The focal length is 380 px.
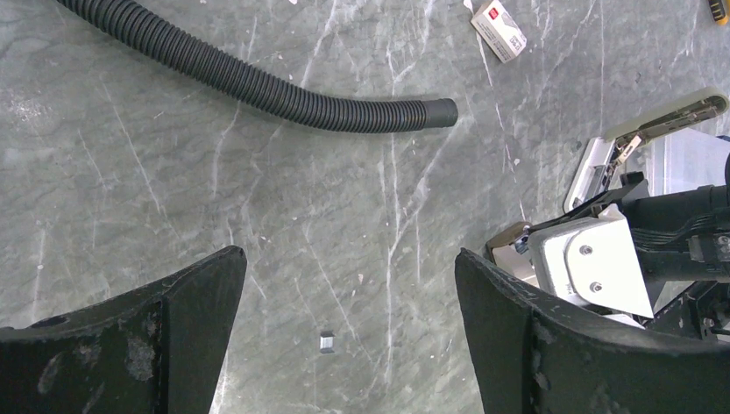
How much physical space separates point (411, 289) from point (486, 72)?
22.4 cm

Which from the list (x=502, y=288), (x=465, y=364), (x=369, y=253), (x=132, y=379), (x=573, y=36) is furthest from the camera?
(x=573, y=36)

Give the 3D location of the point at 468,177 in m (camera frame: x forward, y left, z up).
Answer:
(0.357, -0.097, 0.028)

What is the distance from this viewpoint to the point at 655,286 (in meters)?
0.249

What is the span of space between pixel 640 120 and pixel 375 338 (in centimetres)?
35.7

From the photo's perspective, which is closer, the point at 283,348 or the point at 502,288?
the point at 502,288

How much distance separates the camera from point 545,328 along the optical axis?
0.075 m

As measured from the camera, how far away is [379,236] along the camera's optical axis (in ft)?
1.025

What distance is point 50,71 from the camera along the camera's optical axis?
0.218 meters

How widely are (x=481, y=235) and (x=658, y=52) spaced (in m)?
0.407

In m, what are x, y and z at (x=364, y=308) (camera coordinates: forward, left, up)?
(0.305, 0.001, -0.082)

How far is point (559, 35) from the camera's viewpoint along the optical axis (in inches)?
16.68

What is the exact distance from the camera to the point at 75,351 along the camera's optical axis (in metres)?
0.062

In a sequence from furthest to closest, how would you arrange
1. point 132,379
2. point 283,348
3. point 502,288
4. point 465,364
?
point 465,364 > point 283,348 > point 502,288 > point 132,379

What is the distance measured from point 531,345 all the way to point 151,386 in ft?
0.280

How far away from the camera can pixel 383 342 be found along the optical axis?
31.1 cm

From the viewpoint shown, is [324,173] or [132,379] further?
[324,173]

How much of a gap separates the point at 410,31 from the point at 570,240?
0.229 meters

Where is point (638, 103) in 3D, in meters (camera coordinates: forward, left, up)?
(0.490, -0.356, 0.134)

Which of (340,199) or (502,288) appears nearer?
(502,288)

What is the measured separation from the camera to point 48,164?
216 millimetres

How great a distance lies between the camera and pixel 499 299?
0.327ft
